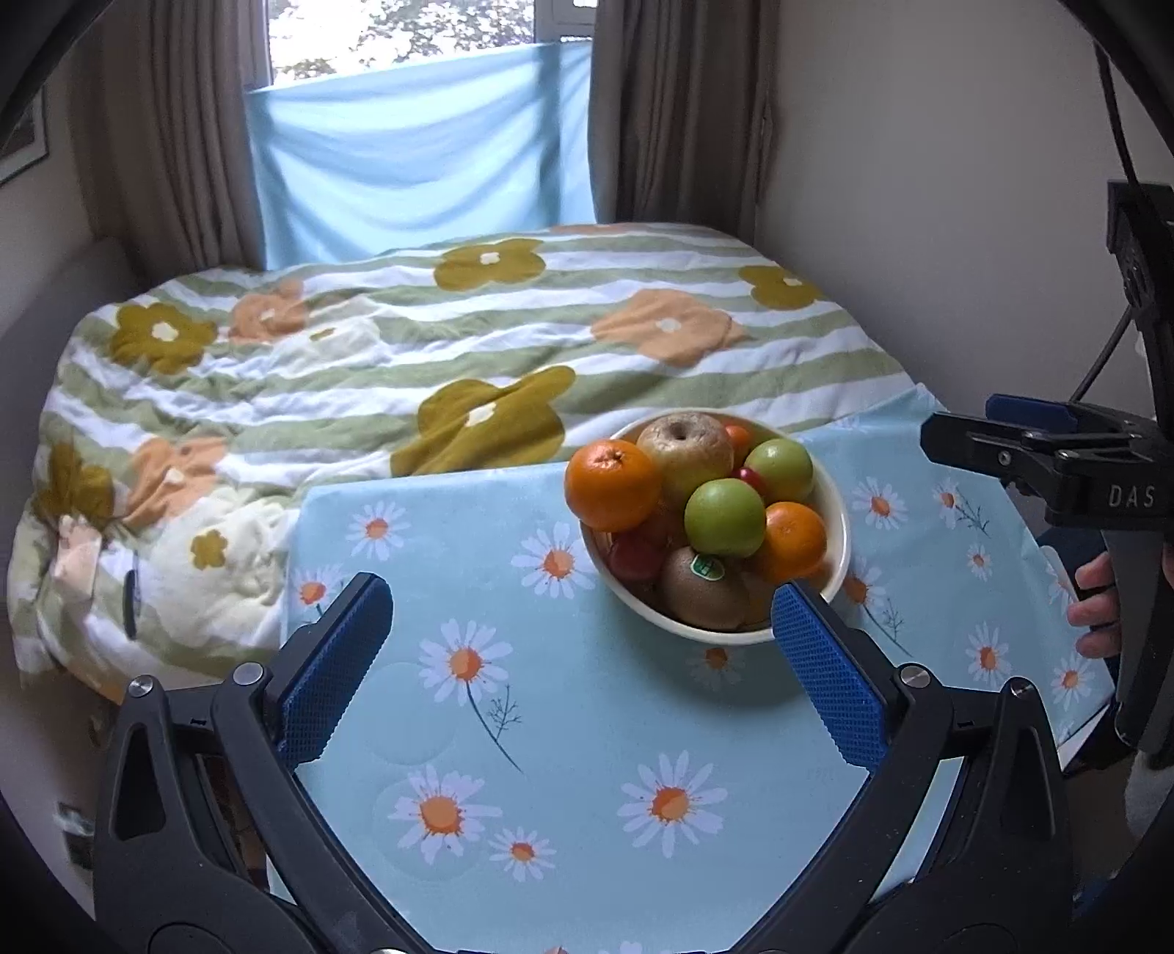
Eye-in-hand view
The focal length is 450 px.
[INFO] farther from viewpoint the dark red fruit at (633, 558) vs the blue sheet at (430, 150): the blue sheet
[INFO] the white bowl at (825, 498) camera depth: 31 centimetres
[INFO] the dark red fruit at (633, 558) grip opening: 3 centimetres
